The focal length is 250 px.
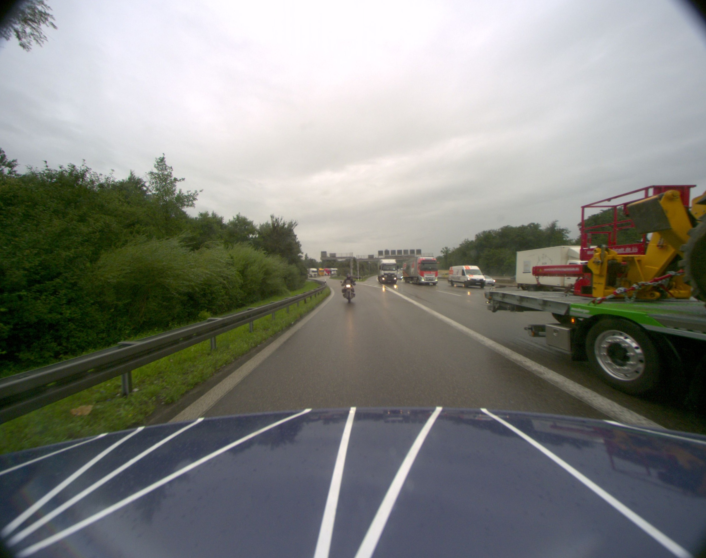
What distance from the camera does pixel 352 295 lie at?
15.6 m

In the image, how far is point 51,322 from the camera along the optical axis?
20.6 ft

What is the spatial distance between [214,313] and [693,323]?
1726 centimetres

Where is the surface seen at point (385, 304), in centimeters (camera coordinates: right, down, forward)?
(183, 139, 1403)

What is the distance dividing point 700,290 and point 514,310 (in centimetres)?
275

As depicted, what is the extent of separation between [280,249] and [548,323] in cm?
3324

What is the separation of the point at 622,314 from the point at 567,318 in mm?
722

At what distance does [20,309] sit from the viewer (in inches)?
225

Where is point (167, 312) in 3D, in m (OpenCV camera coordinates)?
(-8.24, 1.47, 11.33)

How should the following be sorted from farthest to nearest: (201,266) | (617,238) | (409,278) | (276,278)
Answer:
(409,278) > (276,278) > (201,266) > (617,238)

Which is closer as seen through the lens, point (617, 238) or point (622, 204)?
point (617, 238)

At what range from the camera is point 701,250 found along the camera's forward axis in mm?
2412

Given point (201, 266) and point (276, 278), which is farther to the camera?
point (276, 278)

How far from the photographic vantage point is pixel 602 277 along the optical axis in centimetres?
441

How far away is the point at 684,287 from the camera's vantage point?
100 inches

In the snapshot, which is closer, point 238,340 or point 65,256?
point 238,340

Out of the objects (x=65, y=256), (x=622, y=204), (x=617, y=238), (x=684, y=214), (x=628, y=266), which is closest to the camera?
(x=684, y=214)

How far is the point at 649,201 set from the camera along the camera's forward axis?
14.4 feet

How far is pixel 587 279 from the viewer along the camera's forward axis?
4.20 m

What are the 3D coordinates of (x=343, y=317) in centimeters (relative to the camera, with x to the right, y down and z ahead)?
(-37, 158, 1042)

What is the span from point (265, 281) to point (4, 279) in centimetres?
1474

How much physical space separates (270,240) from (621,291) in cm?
3706

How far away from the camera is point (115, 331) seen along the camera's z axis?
29.1ft
